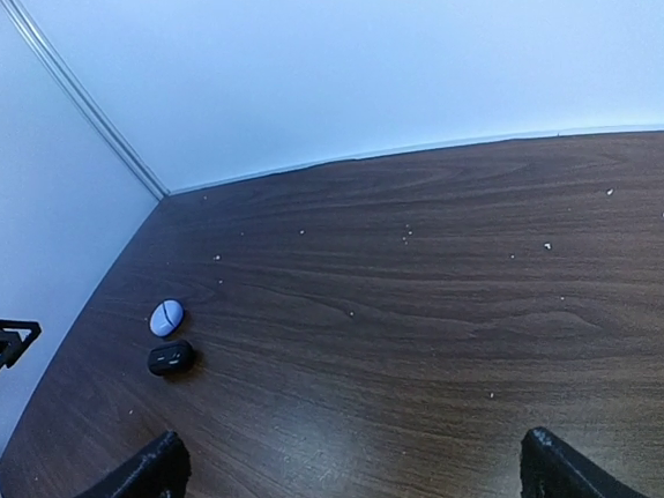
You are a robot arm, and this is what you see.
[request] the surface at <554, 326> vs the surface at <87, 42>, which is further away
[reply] surface at <87, 42>
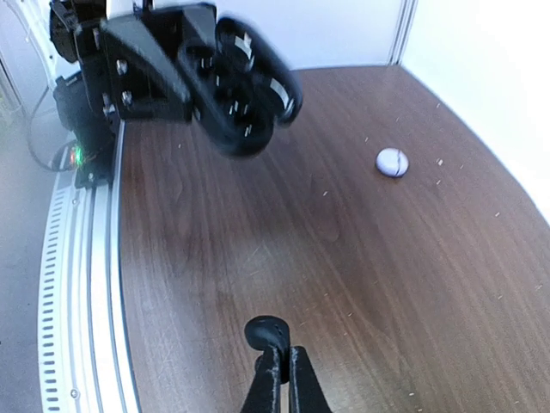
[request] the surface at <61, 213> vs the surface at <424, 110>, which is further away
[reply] surface at <424, 110>
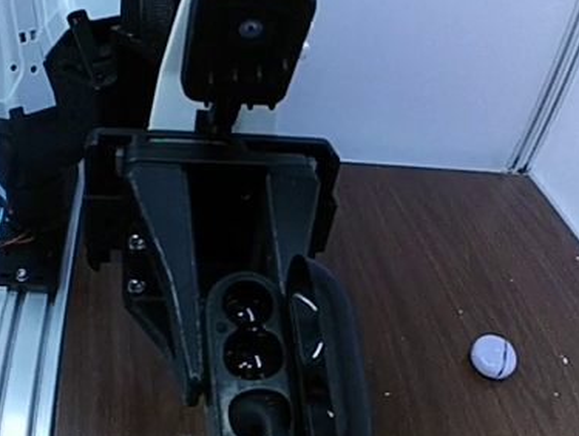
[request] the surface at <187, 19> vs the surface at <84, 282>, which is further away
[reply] surface at <84, 282>
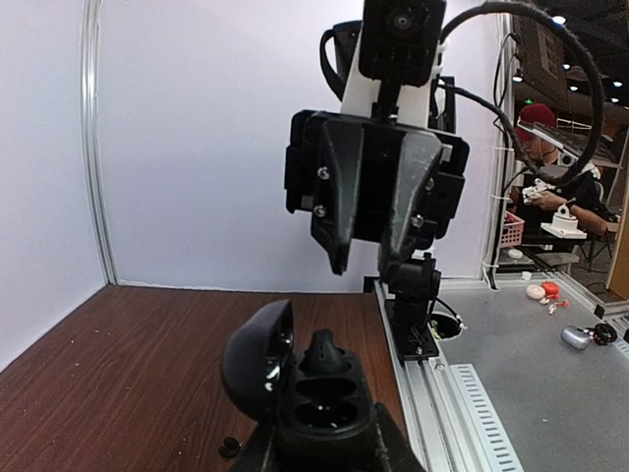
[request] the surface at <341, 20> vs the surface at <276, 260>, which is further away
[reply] surface at <276, 260>
